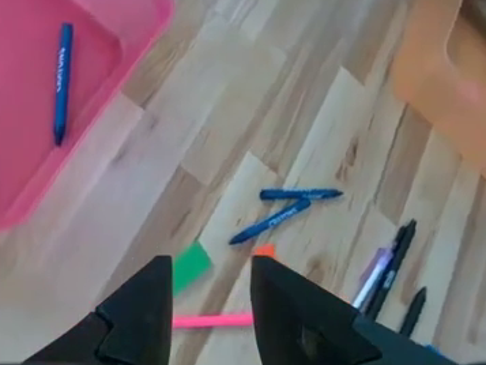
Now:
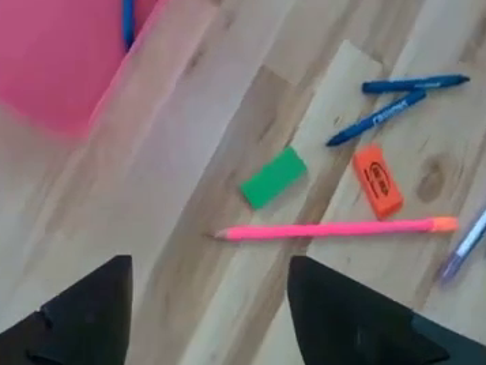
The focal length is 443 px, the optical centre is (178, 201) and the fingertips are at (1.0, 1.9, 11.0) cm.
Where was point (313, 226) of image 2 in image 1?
[215, 317]
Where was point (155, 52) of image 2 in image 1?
[84, 146]
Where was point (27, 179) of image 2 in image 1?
out of view
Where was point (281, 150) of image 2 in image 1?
[190, 245]
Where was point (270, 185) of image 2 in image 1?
[180, 278]
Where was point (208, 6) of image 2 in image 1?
[136, 107]
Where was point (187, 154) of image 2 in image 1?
[107, 242]
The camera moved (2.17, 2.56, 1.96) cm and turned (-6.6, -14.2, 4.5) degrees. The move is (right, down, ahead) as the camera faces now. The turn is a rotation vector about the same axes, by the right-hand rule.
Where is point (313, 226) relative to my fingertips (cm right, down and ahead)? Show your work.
In image 1: (215, 317)
Lens distortion: small
Corrected for the turn = (215, 317) rotated by (6.6, 14.2, -4.5) degrees = (336, 261)
Shift in y = 261 - 226 = 35 px
Pixels from centre = 261 - 201 = 60 px
Depth = (focal length * move down - pixels from centre * move ahead) / shift = (443 * 2.56 - 60 * 1.96) / 35 = (1134.08 - 117.6) / 35 = 1016.48 / 35 = 29.0 cm
Right of the camera = (x - centre x) * depth / focal length = (313 - 178) * 29.0 / 443 = 8.8 cm
Down from the camera = (y - centre y) * depth / focal length = (226 - 201) * 29.0 / 443 = 1.6 cm
Offset = (right, down, depth) - fingertips = (8.8, 1.6, 29.0) - (1.0, 1.9, 11.0) = (7.8, -0.3, 18.0) cm
Would the fingertips close on that exact spot? no
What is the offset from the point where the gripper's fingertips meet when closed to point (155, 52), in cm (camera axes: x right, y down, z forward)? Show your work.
In image 1: (84, 146)
Lens distortion: small
Corrected for the turn = (84, 146) rotated by (6.6, 14.2, -4.5) degrees = (188, 98)
Shift in y = 98 - 52 = 46 px
Pixels from centre = 98 - 201 = -103 px
Depth = (focal length * move down - pixels from centre * move ahead) / shift = (443 * 2.56 - (-103) * 1.96) / 46 = (1134.08 - (-201.88)) / 46 = 1335.96 / 46 = 29.0 cm
Right of the camera = (x - centre x) * depth / focal length = (155 - 178) * 29.0 / 443 = -1.5 cm
Down from the camera = (y - centre y) * depth / focal length = (52 - 201) * 29.0 / 443 = -9.8 cm
Offset = (right, down, depth) - fingertips = (-1.5, -9.8, 29.0) - (1.0, 1.9, 11.0) = (-2.5, -11.7, 18.0) cm
Would the fingertips close on that exact spot? no
